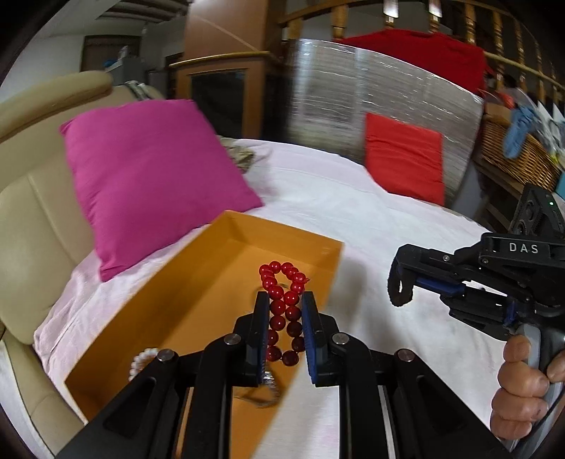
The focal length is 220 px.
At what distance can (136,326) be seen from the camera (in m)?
0.215

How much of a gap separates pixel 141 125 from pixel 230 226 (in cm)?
28.0

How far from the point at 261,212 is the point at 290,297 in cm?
38.5

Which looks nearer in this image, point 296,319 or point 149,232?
point 296,319

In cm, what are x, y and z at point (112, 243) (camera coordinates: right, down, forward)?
(-28.0, 0.1, 27.9)

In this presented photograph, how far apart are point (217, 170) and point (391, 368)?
46.2 cm

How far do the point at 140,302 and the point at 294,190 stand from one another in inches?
19.20

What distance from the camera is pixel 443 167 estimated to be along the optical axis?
0.865 metres

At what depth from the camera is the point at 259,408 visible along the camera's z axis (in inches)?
7.03

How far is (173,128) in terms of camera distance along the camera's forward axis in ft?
1.213

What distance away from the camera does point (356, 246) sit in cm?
40.6

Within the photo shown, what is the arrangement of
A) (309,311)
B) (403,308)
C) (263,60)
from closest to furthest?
(309,311) < (403,308) < (263,60)

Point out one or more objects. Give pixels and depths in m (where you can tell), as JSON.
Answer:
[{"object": "open orange box", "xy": [225, 279], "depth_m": 0.318}, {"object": "pink pillow", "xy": [152, 176], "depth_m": 0.318}, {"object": "bed", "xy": [353, 212], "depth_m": 0.535}, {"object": "red bead bracelet", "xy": [282, 299]}]

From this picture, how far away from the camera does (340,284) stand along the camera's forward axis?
32.7 cm

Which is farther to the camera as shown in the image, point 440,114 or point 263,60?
point 440,114

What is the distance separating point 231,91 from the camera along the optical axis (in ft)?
2.397

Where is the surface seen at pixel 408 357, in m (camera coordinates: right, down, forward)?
(0.044, 0.040, 0.059)

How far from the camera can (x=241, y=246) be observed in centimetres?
37.8
